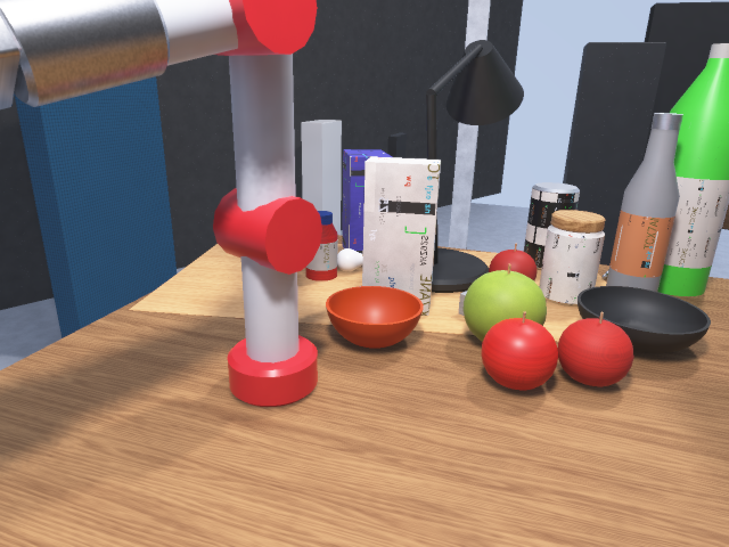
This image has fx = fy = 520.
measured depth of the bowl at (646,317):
59.2 centimeters
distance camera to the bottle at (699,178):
64.0 centimeters
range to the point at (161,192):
234.6 centimeters
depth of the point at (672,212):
61.1 centimeters
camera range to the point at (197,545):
30.1 centimeters
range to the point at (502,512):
33.0 centimeters
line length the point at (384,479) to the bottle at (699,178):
55.6 centimeters
